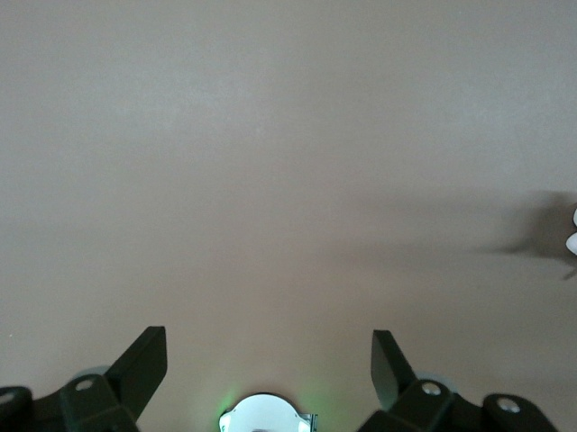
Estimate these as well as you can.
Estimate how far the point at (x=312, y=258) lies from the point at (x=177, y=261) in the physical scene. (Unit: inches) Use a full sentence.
Measured point to point, the point at (x=177, y=261) and the point at (x=312, y=258) are 9.8 inches apart.
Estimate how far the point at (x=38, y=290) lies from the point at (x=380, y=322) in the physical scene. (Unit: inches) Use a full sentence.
Measured point to point, the point at (x=380, y=322) and the point at (x=38, y=290) are 26.0 inches apart.
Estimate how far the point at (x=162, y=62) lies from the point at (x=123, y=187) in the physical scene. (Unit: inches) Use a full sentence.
Measured point to point, the point at (x=123, y=187) and the point at (x=162, y=62) are 8.9 inches apart.
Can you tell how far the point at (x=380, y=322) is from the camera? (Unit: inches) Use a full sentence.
The point at (x=380, y=322) has a depth from the camera of 25.6 inches.
